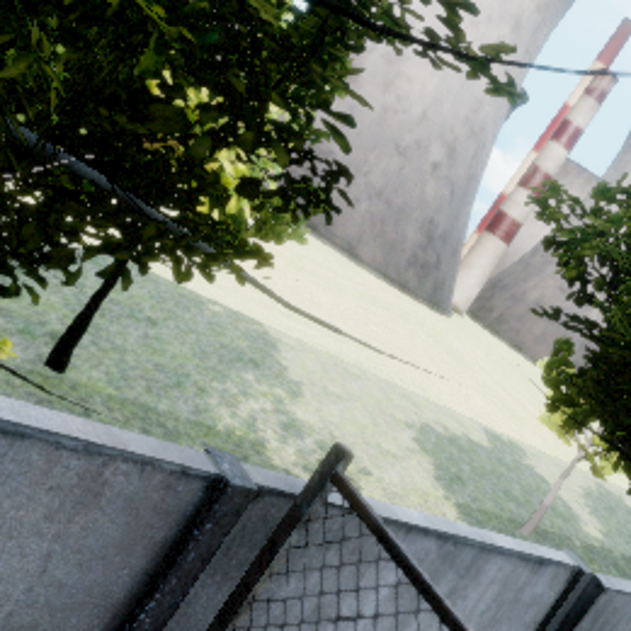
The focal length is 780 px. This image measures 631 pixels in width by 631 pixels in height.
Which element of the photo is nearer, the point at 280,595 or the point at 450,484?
the point at 280,595

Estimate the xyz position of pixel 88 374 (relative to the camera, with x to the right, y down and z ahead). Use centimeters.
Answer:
(-357, 101, 1394)

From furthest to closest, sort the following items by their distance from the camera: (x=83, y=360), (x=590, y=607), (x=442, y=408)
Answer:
(x=442, y=408), (x=83, y=360), (x=590, y=607)

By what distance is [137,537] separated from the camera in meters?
3.03

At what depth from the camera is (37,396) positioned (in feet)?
40.0

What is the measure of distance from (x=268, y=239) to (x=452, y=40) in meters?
9.30

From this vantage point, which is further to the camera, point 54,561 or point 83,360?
point 83,360

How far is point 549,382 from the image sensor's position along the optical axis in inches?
782

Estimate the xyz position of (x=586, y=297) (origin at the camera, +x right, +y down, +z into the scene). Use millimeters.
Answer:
(4697, -296, 12743)

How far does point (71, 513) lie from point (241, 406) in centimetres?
1408

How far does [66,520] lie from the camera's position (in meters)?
2.86

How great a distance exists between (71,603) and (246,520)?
0.66 meters

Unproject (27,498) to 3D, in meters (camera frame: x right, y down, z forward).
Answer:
(-0.88, 0.59, 2.75)

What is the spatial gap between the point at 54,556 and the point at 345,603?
148 centimetres

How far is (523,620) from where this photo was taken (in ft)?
15.7

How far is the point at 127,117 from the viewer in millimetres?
4536

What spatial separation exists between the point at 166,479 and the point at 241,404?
14.1m

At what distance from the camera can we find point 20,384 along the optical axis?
12.2 meters

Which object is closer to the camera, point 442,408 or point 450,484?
point 450,484

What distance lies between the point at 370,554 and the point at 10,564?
5.14ft

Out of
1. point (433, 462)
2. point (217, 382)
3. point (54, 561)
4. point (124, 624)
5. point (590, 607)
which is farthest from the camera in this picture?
point (433, 462)

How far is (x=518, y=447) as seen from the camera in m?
32.9

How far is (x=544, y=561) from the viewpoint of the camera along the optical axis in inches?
180
